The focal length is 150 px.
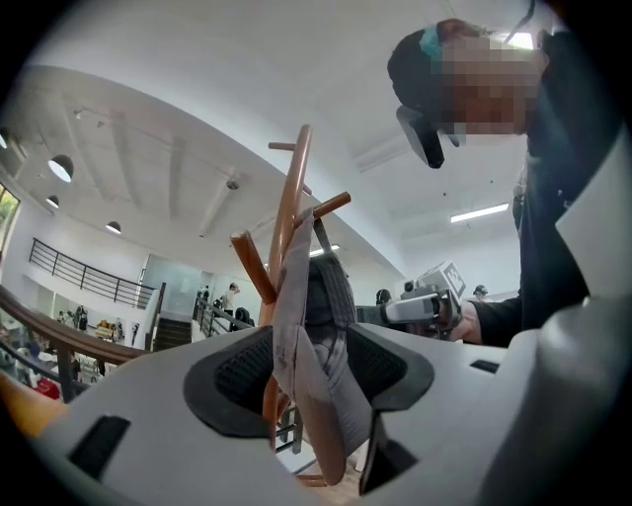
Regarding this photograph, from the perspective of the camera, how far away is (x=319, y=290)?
0.130 m

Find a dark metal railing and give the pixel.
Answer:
(84,280)

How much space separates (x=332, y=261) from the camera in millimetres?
137

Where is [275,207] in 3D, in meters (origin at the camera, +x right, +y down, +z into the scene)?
(-0.626, -0.694, 2.178)

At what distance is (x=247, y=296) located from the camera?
401.7 centimetres

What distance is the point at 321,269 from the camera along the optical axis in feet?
0.443

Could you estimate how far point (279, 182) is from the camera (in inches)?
40.01

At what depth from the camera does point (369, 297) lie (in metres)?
3.919

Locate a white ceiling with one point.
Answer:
(198, 100)

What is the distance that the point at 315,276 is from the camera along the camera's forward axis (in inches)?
5.26

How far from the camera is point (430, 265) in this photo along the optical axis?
3319 millimetres

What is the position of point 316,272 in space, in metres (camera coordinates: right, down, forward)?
(0.000, 0.018, 0.134)
